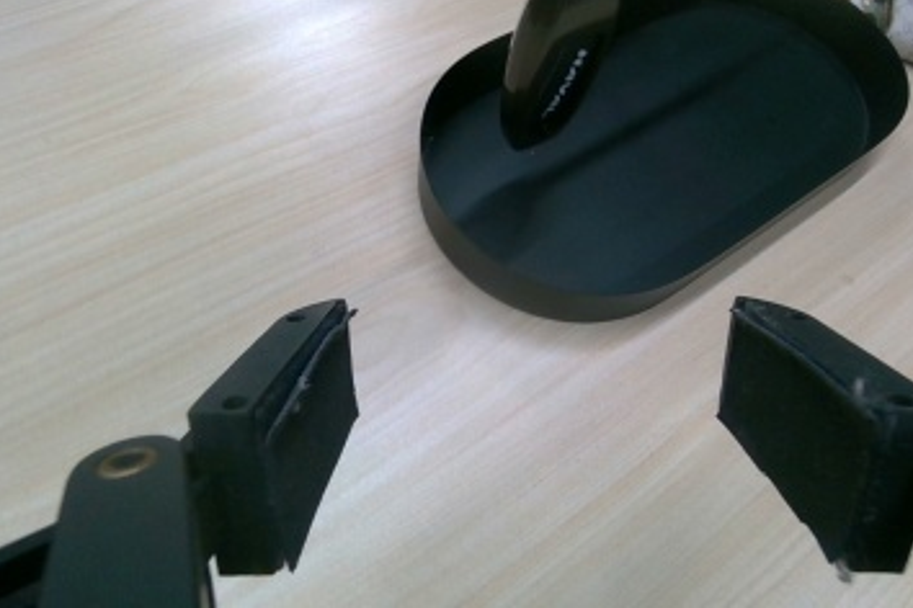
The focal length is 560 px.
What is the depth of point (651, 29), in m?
0.34
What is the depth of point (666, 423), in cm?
23.7
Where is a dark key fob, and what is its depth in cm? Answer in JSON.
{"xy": [555, 60], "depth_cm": 21.0}
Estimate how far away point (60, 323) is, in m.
0.22
